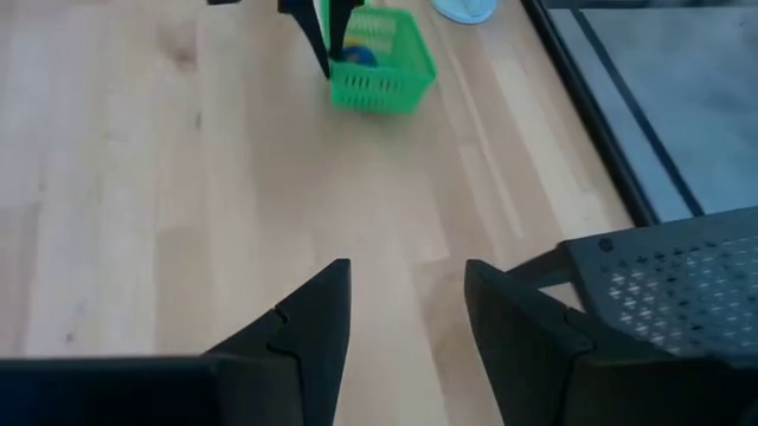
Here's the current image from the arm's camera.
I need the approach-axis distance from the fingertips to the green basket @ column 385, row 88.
32.6 centimetres more.

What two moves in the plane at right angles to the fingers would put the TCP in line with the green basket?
0.3 centimetres to the left and 3.4 centimetres up.

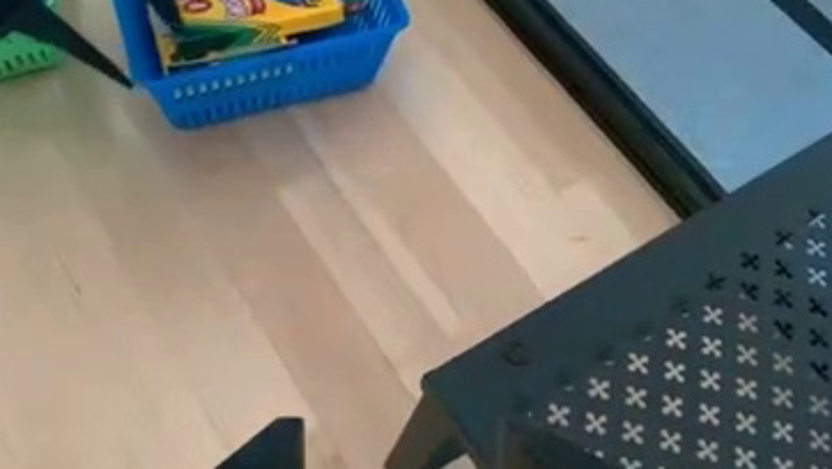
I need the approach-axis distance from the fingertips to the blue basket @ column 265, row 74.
34.1 centimetres more.

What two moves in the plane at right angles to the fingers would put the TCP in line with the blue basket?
5.4 centimetres to the left and 3.9 centimetres up.

